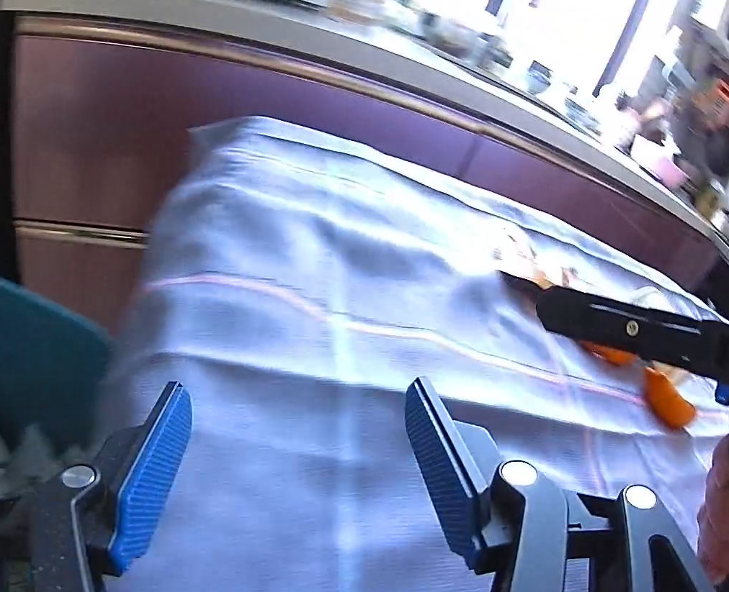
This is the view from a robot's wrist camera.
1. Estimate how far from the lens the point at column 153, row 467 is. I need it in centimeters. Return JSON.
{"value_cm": 8.1}
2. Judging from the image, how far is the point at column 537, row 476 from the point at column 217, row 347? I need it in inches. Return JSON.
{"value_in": 5.2}
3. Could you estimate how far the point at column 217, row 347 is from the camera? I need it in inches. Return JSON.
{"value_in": 6.7}
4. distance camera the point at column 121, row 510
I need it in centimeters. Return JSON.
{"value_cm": 6.4}
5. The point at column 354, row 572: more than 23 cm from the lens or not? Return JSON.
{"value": false}
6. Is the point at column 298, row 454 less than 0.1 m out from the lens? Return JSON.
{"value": false}
